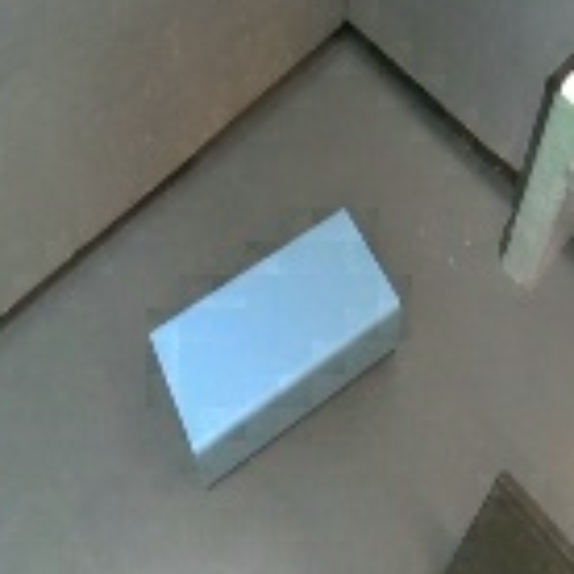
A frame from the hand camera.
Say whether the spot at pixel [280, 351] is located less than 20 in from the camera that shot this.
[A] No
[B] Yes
[B] Yes
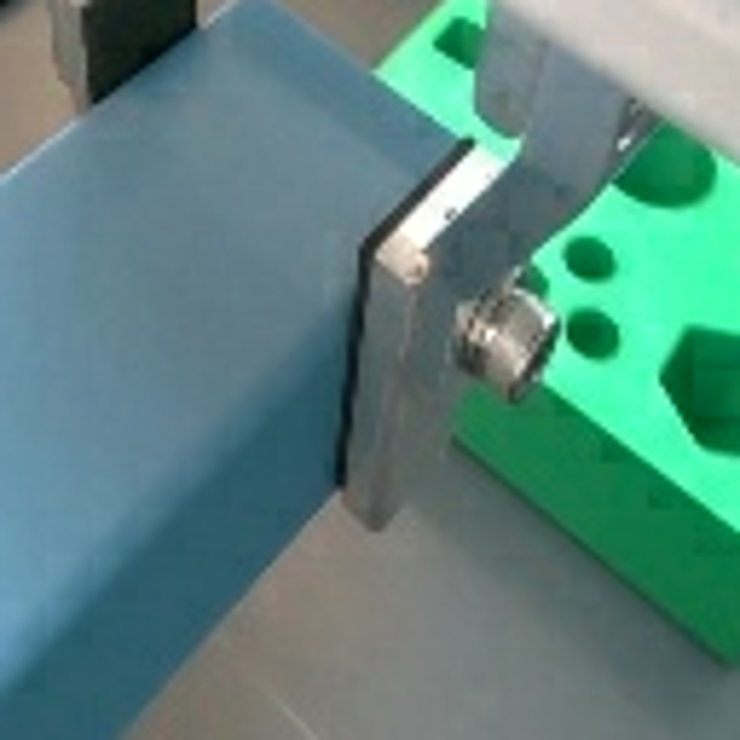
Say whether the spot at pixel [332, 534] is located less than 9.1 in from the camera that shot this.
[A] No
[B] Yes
[A] No
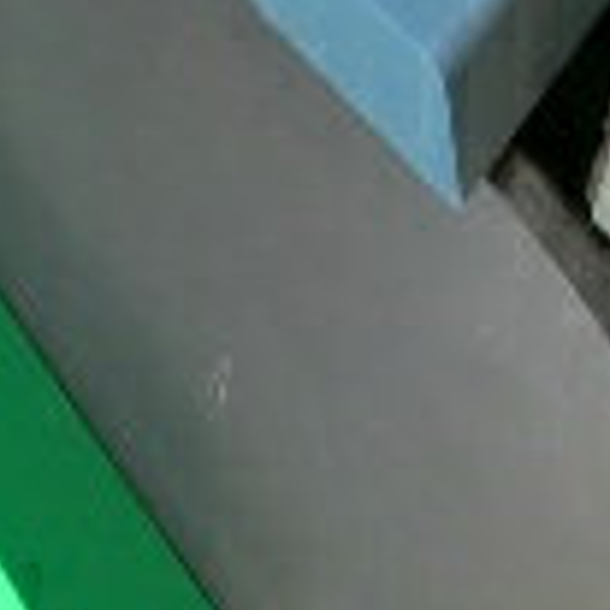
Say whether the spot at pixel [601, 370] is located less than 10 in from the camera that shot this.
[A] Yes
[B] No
[A] Yes
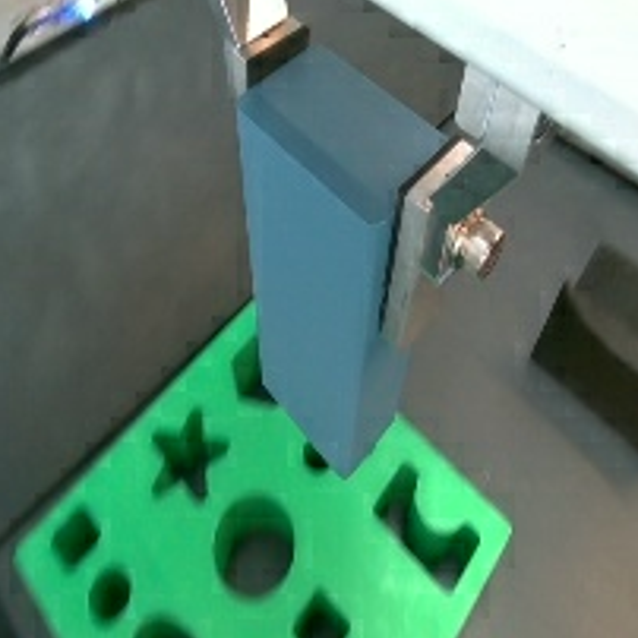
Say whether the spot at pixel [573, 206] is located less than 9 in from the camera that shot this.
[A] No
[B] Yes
[A] No
